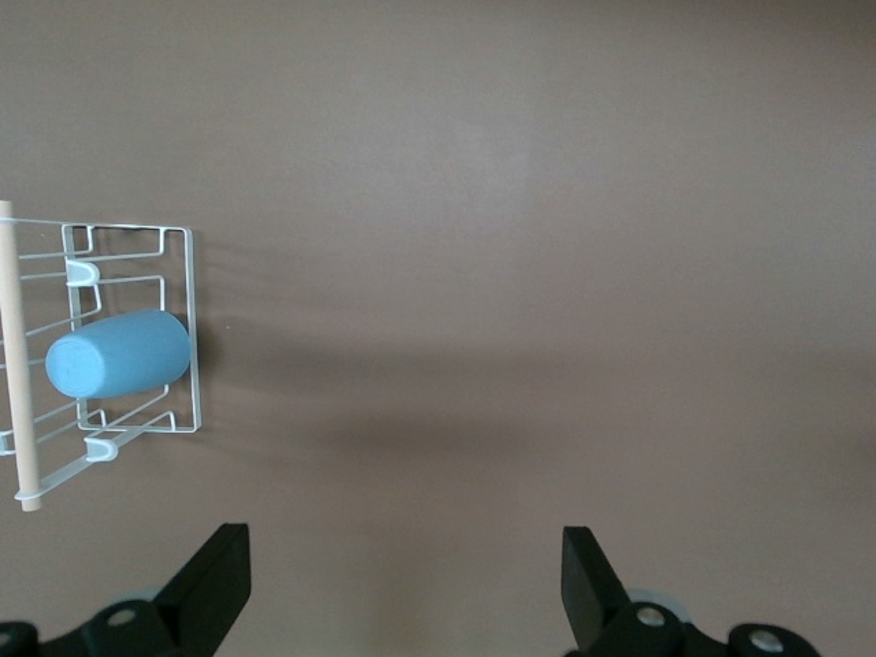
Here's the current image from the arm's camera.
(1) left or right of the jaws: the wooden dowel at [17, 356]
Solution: Left, that's it.
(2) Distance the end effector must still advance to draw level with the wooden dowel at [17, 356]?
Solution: It's 257 millimeters.
